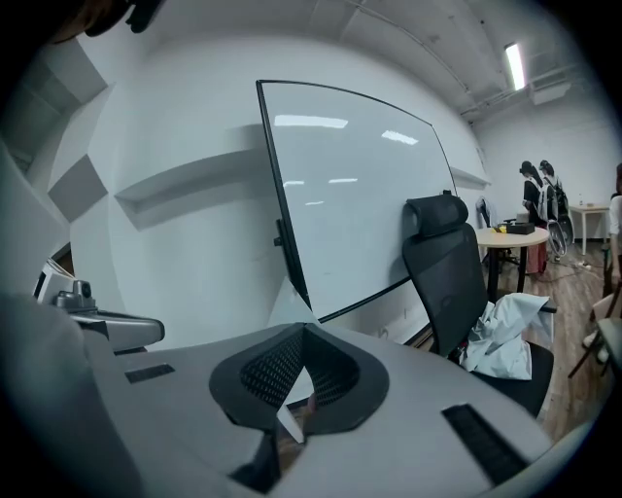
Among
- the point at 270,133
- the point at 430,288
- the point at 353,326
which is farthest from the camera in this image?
the point at 353,326

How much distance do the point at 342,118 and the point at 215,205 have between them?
662 mm

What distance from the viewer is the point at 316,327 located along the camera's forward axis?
10.3 cm

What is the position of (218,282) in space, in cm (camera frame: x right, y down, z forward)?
(-42.3, 15.0, 60.4)

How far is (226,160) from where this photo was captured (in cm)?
51.3

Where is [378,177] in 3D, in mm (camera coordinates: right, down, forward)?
(262, -278, 502)

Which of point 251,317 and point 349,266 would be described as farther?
point 251,317

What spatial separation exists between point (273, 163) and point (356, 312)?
2.761 feet

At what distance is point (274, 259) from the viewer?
683mm

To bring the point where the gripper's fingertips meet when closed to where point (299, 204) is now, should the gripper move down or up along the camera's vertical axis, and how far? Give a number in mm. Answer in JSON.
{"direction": "up", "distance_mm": 181}

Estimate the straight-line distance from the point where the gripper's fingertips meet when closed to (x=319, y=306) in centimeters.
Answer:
34.1

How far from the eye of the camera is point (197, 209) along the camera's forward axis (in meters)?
0.570

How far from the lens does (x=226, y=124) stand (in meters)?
0.457

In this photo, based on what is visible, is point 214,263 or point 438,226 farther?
point 214,263

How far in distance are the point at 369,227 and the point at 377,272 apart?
165 millimetres

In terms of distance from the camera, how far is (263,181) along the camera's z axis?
65.8cm

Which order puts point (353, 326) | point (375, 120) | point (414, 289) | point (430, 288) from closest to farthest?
point (430, 288) → point (375, 120) → point (353, 326) → point (414, 289)

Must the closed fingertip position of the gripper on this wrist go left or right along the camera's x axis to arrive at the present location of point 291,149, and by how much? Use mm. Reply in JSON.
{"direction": "left", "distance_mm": 52}

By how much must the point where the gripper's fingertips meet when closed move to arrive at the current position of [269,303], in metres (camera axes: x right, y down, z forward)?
(-0.190, 0.210, 0.570)

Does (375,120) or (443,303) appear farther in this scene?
(375,120)

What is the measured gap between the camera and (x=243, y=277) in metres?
0.640

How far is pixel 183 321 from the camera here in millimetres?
544

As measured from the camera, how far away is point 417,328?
1.021 meters

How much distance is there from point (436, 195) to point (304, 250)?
0.624 metres

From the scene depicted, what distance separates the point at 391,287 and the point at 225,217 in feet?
2.505

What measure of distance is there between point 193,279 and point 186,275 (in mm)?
43

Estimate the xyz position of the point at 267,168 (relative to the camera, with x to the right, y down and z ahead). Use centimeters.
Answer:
(-21.1, -40.3, 66.0)
